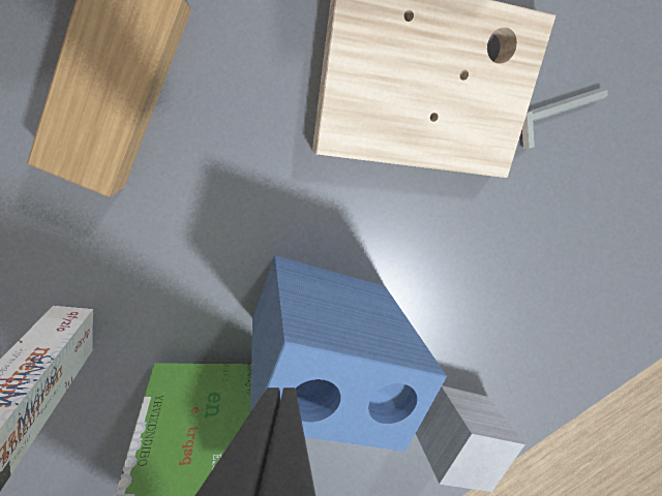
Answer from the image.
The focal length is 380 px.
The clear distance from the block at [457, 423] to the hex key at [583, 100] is 15 cm.
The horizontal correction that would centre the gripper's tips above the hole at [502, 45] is 14 cm.
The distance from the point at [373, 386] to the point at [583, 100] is 18 cm.
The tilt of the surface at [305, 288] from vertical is 0°.
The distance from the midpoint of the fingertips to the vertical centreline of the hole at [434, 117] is 10 cm.
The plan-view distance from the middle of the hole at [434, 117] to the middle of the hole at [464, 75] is 2 cm.
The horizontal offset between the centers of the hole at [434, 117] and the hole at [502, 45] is 4 cm.
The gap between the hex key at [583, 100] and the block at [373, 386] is 10 cm.
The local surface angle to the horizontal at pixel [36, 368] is 90°.
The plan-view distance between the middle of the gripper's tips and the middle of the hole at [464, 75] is 12 cm.
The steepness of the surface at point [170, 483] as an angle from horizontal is 76°.
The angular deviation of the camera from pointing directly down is 24°.
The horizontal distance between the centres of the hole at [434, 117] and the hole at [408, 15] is 4 cm.
